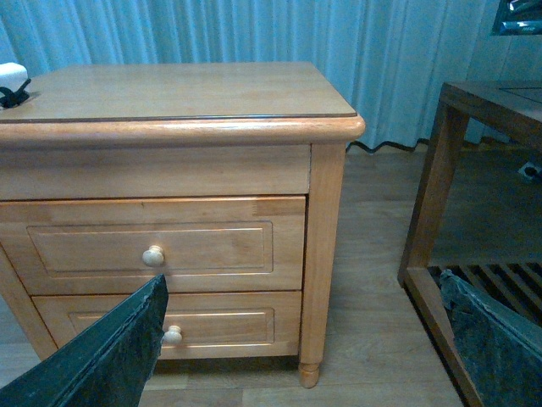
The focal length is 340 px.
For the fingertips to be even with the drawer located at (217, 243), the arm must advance 258 mm.
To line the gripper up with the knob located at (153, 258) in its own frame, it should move 148 mm to the left and 182 mm down.
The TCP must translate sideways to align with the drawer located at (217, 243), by 75 mm to the left.
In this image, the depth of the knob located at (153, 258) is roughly 399 mm.
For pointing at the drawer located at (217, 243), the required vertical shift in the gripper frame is down.
